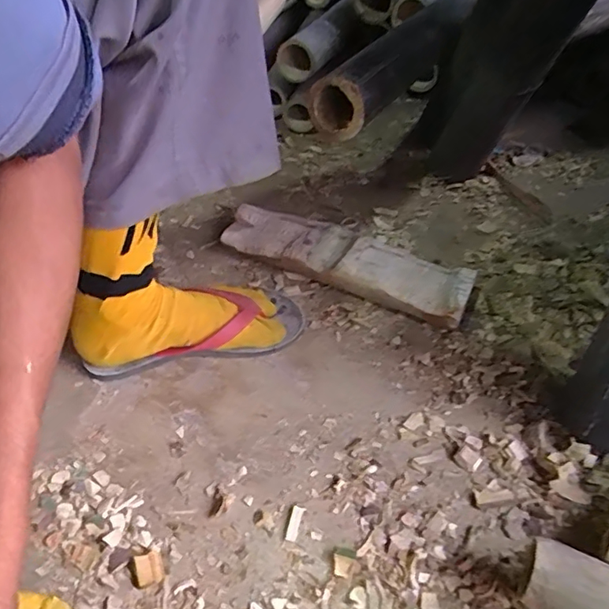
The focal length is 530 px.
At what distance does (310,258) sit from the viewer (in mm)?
603

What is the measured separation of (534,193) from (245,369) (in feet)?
1.440

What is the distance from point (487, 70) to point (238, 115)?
46.7 cm

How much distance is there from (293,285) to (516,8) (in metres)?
0.420

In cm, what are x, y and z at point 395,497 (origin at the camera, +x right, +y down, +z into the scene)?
(7.9, 16.7, 45.8)

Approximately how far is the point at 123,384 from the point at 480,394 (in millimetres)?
363

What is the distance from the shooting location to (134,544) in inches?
17.44

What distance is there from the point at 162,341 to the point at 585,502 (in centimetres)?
40.8

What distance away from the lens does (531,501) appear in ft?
1.451

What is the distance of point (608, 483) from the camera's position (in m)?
0.435

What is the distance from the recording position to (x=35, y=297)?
27.5 centimetres

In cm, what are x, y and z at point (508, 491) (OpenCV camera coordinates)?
(17.4, 15.9, 45.1)

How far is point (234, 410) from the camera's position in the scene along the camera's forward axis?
0.528 metres

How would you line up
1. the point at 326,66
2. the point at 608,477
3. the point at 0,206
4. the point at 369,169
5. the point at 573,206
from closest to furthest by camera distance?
the point at 0,206 < the point at 608,477 < the point at 573,206 < the point at 369,169 < the point at 326,66

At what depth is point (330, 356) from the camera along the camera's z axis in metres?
0.562

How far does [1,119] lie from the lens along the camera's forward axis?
23.6 cm

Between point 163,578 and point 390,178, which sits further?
point 390,178

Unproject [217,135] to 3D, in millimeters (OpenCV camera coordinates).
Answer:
(-73, -142, 443)

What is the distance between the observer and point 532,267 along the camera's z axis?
608 mm

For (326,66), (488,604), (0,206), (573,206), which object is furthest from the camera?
(326,66)

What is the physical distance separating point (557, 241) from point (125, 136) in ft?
1.641

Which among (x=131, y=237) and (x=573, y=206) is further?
(x=573, y=206)

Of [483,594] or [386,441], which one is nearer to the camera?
[483,594]
